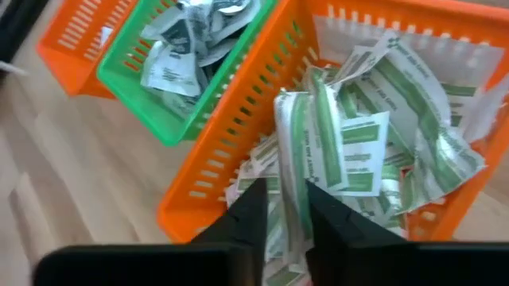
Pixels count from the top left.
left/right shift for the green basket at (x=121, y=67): 12.1 cm left
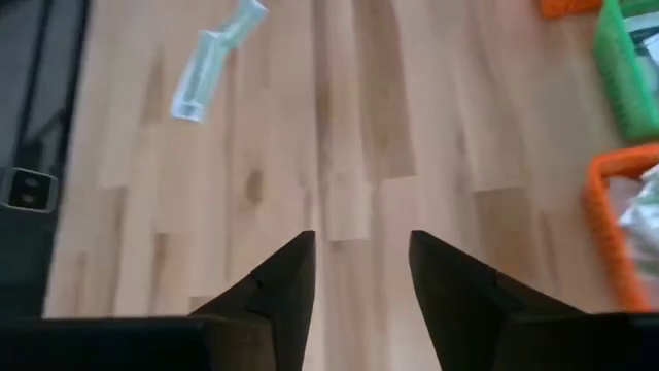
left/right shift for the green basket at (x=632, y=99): 18.5 cm right
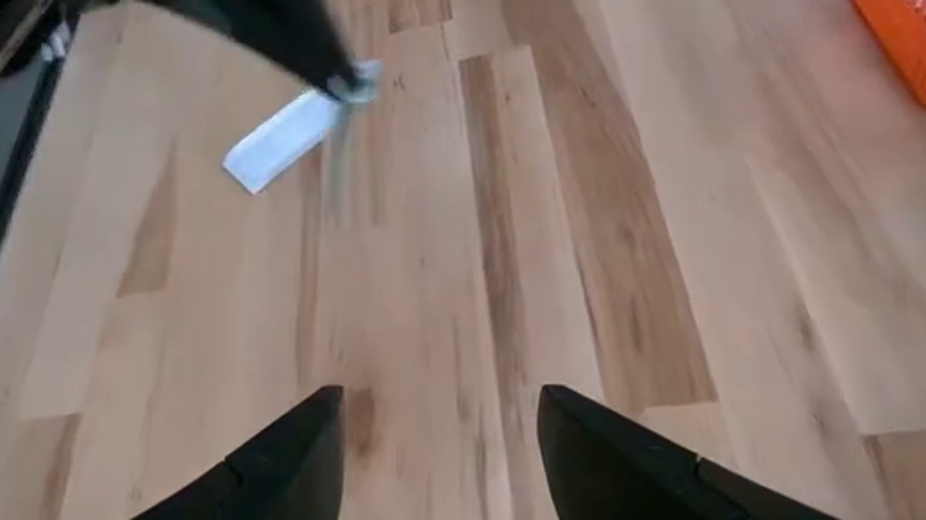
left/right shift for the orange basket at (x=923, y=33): 22.0 cm right
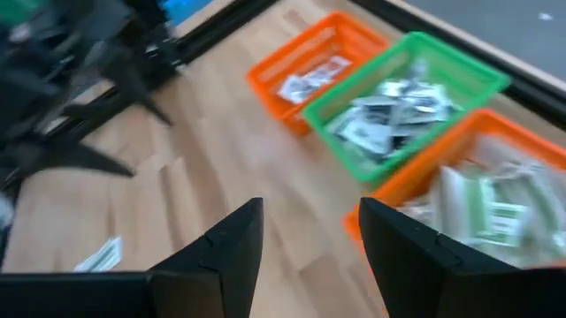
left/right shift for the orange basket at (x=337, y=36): 5.6 cm right
